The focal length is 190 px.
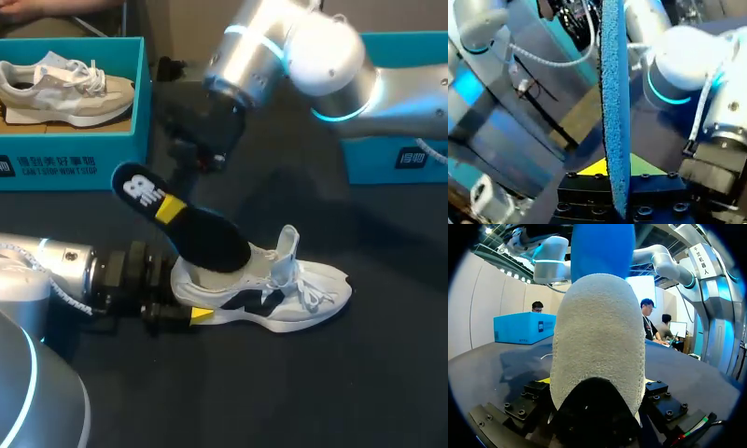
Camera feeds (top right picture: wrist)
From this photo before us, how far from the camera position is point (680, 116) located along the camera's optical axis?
0.397 metres

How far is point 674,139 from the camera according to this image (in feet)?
1.206

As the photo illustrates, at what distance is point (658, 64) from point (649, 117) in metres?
0.216

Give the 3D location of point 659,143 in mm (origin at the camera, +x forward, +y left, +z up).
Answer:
(388, -128, -68)

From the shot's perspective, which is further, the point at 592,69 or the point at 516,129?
the point at 592,69

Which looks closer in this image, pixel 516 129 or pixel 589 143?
pixel 589 143

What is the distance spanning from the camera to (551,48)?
7.400ft

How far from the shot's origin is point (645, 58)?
1.180ft

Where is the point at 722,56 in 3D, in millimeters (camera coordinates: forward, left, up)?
(224, -178, 75)

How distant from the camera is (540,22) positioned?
2.099m

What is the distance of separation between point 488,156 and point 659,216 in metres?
0.779

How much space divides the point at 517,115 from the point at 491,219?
4.034 ft

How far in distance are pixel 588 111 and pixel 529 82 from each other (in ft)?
3.952

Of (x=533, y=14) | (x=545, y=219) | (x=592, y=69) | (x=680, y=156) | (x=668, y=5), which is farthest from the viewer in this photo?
(x=592, y=69)

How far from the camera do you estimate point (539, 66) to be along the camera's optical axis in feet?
7.300

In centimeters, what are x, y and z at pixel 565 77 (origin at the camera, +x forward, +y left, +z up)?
(244.3, 41.8, 43.9)

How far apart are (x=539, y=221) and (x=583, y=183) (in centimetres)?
43.9

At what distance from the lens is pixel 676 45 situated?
0.243 meters

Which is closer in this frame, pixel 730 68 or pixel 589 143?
pixel 730 68

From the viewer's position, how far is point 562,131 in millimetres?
1357

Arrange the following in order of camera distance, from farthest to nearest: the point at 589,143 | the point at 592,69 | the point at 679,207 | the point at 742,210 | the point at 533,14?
the point at 592,69 > the point at 533,14 > the point at 589,143 > the point at 742,210 > the point at 679,207

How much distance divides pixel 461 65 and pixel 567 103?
2036mm

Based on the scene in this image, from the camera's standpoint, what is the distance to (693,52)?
23.6cm
